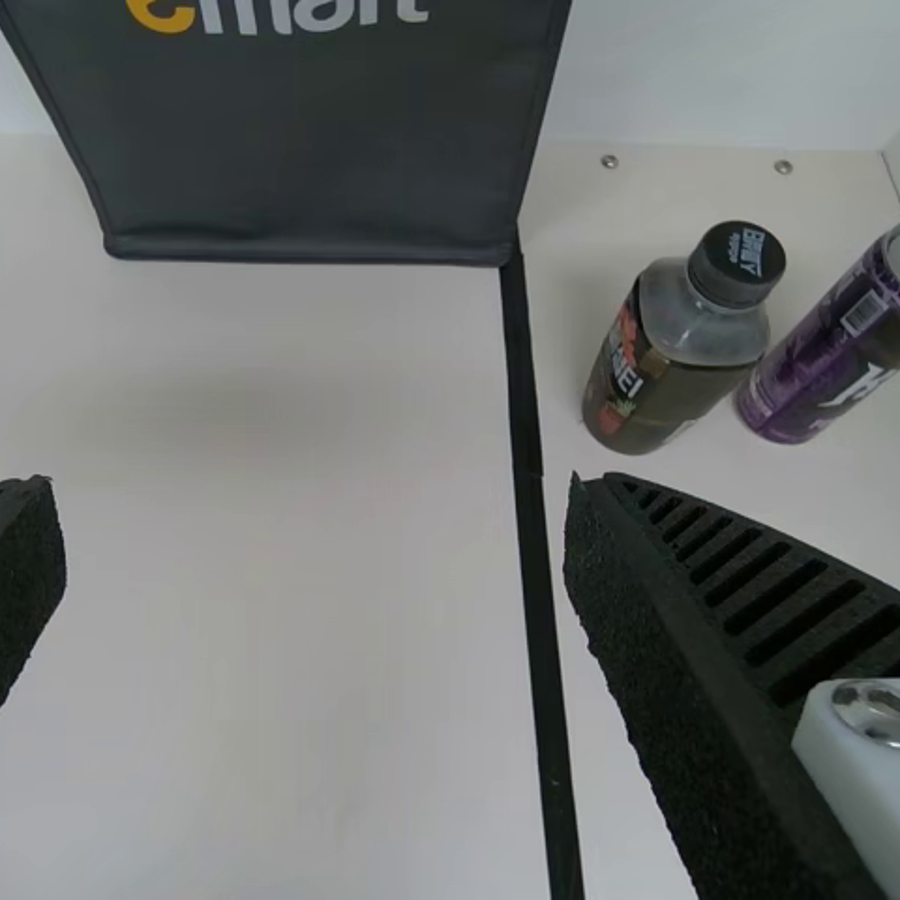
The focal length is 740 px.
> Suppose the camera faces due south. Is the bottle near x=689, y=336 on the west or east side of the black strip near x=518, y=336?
west
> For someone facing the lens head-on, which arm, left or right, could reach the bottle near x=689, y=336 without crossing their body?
left
